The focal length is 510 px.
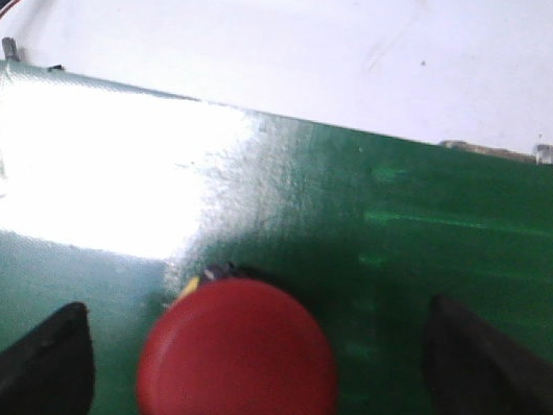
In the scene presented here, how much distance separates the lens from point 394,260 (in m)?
0.18

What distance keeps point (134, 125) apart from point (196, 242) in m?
0.05

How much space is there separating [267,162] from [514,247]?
0.297ft

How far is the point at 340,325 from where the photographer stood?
0.577 feet

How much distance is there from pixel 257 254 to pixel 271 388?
74 mm

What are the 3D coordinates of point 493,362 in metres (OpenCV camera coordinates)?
(0.036, 0.026, 0.089)

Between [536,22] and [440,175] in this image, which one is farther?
[536,22]

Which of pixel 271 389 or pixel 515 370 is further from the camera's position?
pixel 271 389

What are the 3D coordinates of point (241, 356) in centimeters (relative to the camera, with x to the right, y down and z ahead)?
(-0.7, 3.1, 10.6)

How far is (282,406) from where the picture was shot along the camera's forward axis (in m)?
0.10

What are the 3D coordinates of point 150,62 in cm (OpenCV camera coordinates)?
(-6.2, -7.2, 25.0)

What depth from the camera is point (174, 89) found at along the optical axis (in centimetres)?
24.9

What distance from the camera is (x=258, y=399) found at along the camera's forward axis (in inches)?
4.09

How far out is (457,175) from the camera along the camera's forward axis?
183 mm

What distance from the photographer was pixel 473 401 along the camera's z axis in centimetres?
9.6

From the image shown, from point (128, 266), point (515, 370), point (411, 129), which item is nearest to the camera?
point (515, 370)

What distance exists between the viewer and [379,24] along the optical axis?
26.2 cm

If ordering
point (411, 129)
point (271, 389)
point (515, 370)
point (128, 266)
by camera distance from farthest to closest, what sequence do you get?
point (411, 129) → point (128, 266) → point (271, 389) → point (515, 370)

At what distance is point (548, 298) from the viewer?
18.2 centimetres

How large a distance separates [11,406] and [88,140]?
0.11 meters

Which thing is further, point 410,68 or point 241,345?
point 410,68

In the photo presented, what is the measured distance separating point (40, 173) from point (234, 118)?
0.07 meters

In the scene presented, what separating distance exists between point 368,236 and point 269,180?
0.129 feet
